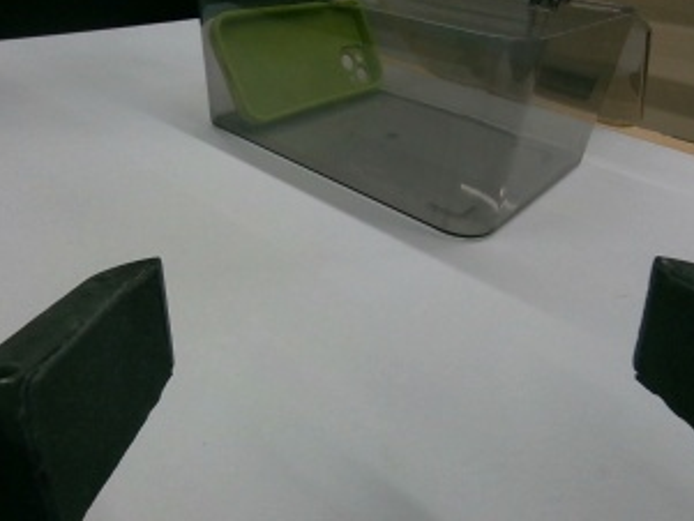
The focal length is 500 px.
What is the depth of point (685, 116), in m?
1.280
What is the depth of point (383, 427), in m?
0.162
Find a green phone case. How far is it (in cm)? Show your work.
Position in the image: (296, 56)
Endpoints: (278, 5), (311, 109)
Size in the image = √((311 − 278)² + (109 − 5)²) = 109 px
Physical size ≈ 5.6 cm
Depth = focal length × physical size / size in the image = 500 × 5.6 / 109 = 25.7 cm
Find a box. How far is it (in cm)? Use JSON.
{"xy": [413, 95], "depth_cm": 23.3}
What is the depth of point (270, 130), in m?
0.315
